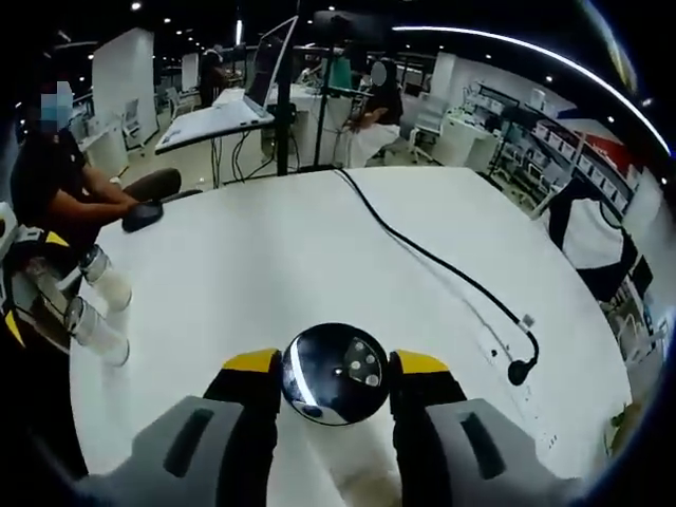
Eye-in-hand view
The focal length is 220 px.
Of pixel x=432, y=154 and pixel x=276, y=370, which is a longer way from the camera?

Pixel x=432, y=154, it's more distant.

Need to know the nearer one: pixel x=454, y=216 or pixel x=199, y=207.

Pixel x=199, y=207, it seems.

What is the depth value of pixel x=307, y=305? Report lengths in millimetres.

I'd estimate 251 millimeters.

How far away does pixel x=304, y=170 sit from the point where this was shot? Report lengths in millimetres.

Around 1886 millimeters.

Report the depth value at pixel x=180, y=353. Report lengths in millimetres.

It's roughly 181 millimeters from the lens.

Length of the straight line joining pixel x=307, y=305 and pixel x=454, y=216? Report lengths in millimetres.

Straight line: 382 millimeters.

